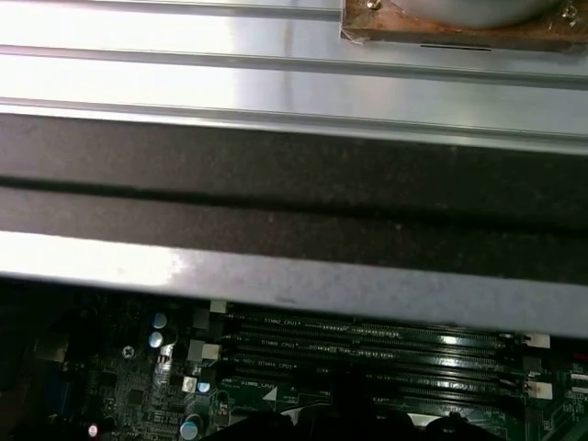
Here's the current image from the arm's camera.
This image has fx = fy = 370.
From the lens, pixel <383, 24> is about 0.205m away.
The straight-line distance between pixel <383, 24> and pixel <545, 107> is 0.102m.
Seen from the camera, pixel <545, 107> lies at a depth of 0.202m.
